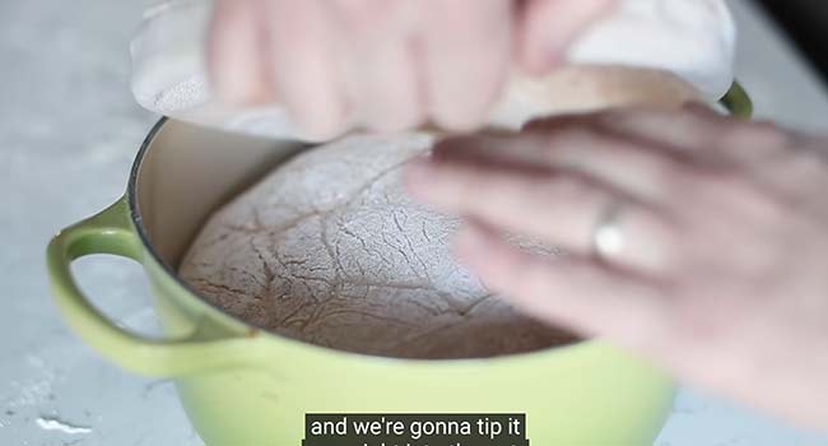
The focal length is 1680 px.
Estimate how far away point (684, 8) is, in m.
0.70
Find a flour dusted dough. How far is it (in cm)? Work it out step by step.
Pixel: (353, 260)
Opposite edges: (215, 214), (567, 337)
Size in the image = √((567 − 215)² + (337 − 214)²) = 373 px
Actual size ≈ 16.9 cm
Distance from the camera = focal length × actual size ÷ size in the image = 1680 × 16.9 ÷ 373 = 76.1 cm
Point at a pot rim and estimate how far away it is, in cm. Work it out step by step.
Pixel: (279, 338)
Opposite edges: (130, 219), (596, 345)
Size in the image = √((596 − 130)² + (345 − 219)²) = 483 px
Actual size ≈ 19.9 cm
Distance from the camera = focal length × actual size ÷ size in the image = 1680 × 19.9 ÷ 483 = 69.2 cm
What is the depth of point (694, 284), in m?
0.58
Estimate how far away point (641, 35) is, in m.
0.69
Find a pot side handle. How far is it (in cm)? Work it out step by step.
Pixel: (108, 331)
Opposite edges: (55, 237), (203, 372)
Size in the image = √((203 − 55)² + (372 − 237)²) = 200 px
Actual size ≈ 7.9 cm
Distance from the camera = focal length × actual size ÷ size in the image = 1680 × 7.9 ÷ 200 = 66.4 cm
